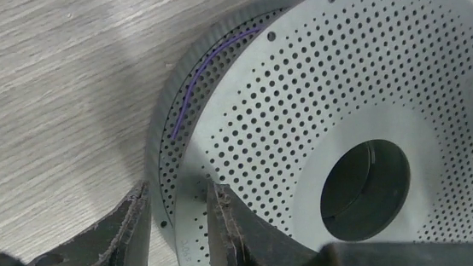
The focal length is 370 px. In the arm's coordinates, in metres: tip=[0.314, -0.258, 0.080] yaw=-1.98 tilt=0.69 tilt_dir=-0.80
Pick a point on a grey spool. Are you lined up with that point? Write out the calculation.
Grey spool: at (358, 95)
Where the gripper would land if lowered vertically: (183, 187)
Error right in the picture ≈ 0.080 m
Error up in the picture ≈ 0.036 m
Picture right, in the arm's axes = (cos(yaw), sin(yaw)) = (cos(-1.98), sin(-1.98)) = (-0.398, -0.917)
Picture up, in the arm's axes = (-sin(yaw), cos(yaw)) = (0.917, -0.398)
Move = error right * picture right + error up * picture up = 0.080 * (-0.398, -0.917) + 0.036 * (0.917, -0.398) = (0.001, -0.088) m
Goal = tip + move = (0.314, -0.258) + (0.001, -0.088) = (0.315, -0.346) m
Length of the move = sqrt(0.001^2 + (-0.088)^2) = 0.088 m
Lined up (within 0.02 m)? 0.088 >= 0.02, so no
